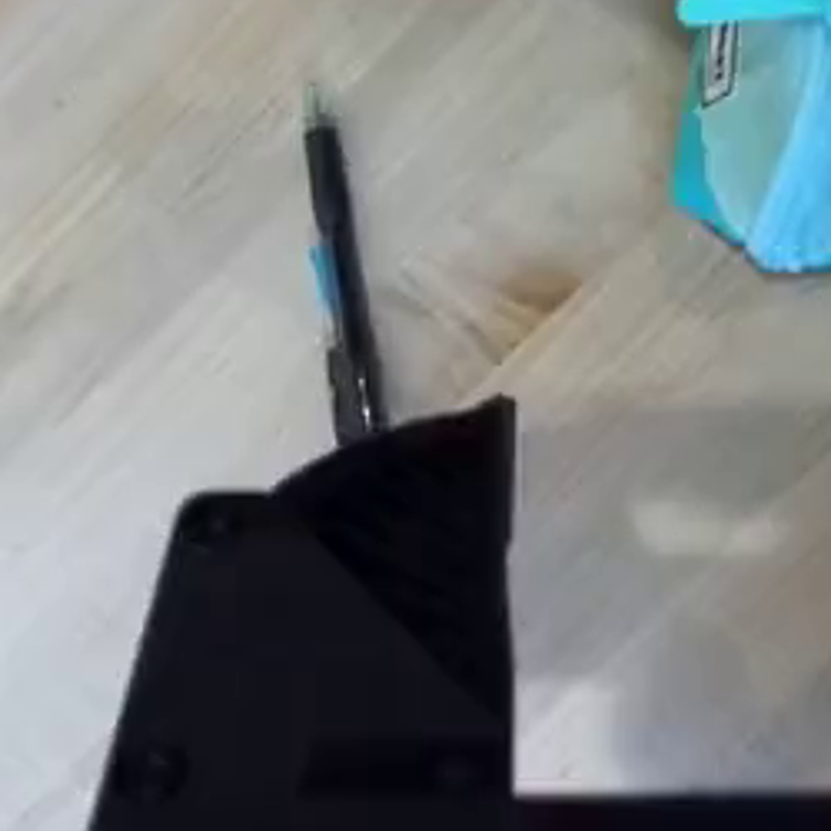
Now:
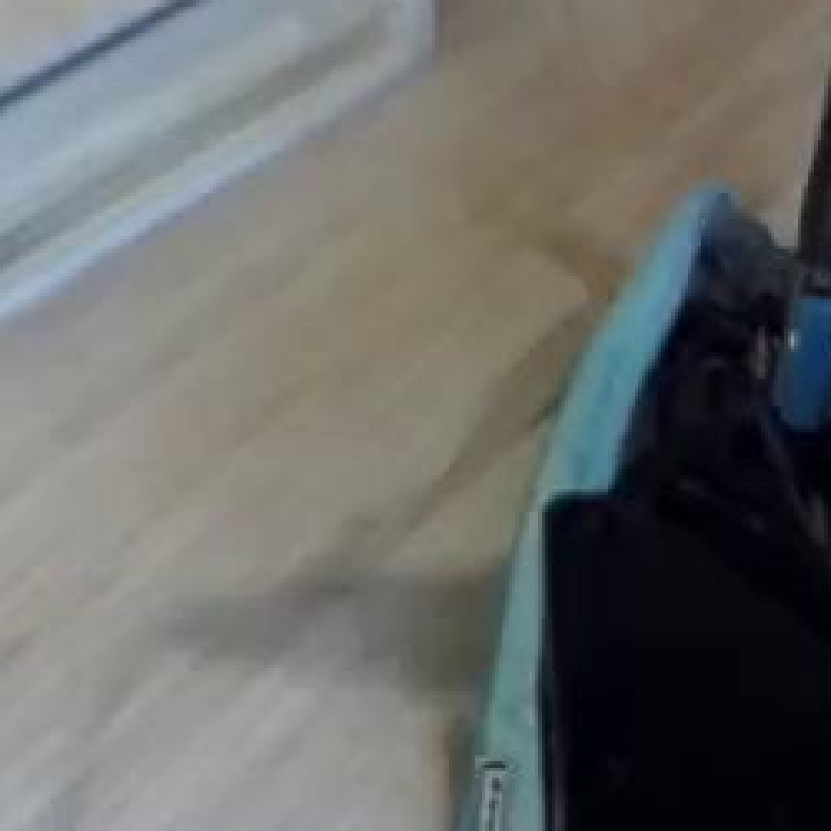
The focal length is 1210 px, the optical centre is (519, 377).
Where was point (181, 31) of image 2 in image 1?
out of view
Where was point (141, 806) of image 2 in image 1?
[423, 84]
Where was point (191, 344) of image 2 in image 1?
out of view
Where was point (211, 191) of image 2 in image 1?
out of view
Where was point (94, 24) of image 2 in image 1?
out of view
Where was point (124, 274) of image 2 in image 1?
out of view
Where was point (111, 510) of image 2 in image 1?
out of view
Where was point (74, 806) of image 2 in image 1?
[370, 85]
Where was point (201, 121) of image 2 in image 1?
out of view
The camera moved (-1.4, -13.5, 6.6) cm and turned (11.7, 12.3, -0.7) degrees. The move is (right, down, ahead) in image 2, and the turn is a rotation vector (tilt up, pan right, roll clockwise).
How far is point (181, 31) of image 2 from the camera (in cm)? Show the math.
Same point in image 1: out of view, so can't triangulate
Estimated depth ≈ 37.1 cm
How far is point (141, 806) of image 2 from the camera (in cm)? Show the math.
Same point in image 1: (423, 84)
Lens distortion: small
With the camera's turn undone = (423, 84) rotated by (-11.7, -12.3, 0.7) degrees = (161, 328)
Shift in y = 328 − 806 = -478 px
Pixels from centre = 328 − 377 = -49 px
Depth = (focal length × move down − pixels from centre × move ahead) ÷ shift = (1210 × (-13.5) − (-49) × 6.6) ÷ (-478) = (-16335 − (-323.4)) ÷ (-478) = -16011.6 ÷ (-478) = 33.5 cm
